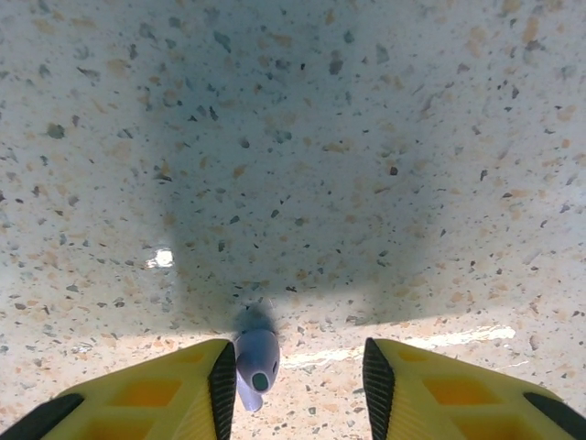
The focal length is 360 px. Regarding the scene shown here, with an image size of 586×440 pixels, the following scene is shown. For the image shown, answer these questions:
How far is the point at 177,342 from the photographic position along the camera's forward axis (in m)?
0.103

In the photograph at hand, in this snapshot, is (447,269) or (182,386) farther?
(447,269)

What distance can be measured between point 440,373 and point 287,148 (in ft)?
0.185

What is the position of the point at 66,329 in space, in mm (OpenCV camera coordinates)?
(-64, 30, 100)

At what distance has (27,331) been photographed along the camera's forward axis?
0.329 feet

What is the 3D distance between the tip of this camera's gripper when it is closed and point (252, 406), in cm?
2.5

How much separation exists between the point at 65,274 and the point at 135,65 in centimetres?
5.7

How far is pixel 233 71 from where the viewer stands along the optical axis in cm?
7.5

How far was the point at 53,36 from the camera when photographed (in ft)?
0.232

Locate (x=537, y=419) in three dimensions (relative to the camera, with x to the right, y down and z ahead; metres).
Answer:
(0.037, 0.030, 0.055)

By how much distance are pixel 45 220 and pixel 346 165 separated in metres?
0.074

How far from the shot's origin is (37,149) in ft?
0.262

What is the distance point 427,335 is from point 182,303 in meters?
0.071

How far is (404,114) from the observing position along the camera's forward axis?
0.260 feet

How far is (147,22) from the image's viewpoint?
0.070 metres

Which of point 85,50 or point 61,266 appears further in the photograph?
point 61,266

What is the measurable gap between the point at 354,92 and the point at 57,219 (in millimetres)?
77

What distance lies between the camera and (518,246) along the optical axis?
94 mm

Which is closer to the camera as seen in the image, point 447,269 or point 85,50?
point 85,50

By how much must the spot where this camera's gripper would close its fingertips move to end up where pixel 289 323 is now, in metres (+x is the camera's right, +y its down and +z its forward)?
(-0.003, -0.006, 0.009)

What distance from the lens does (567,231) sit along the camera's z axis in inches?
3.64

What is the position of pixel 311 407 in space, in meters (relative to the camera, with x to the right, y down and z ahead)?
(0.006, 0.060, 0.116)

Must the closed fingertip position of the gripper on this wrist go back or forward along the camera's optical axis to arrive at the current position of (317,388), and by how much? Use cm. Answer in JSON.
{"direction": "forward", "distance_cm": 2.0}

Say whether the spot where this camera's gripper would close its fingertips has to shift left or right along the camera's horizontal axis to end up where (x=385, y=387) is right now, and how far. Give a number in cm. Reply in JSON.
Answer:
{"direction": "right", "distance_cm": 1.8}
